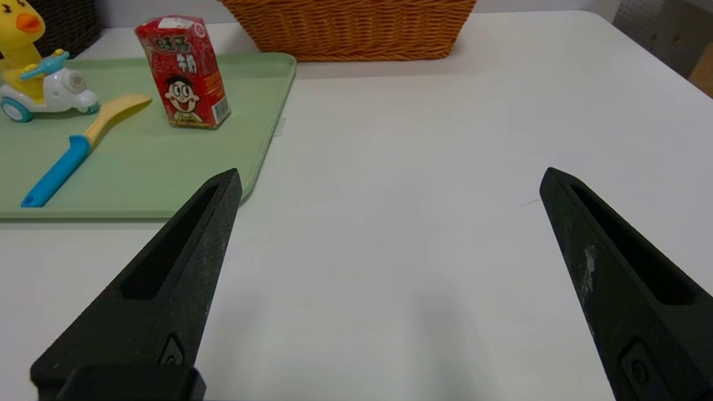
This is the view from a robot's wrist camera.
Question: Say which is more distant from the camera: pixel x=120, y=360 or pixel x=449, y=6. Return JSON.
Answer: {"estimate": "pixel x=449, y=6"}

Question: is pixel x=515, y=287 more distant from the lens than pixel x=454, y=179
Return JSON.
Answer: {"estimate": false}

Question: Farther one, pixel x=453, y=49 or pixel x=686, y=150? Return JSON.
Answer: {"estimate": "pixel x=453, y=49"}

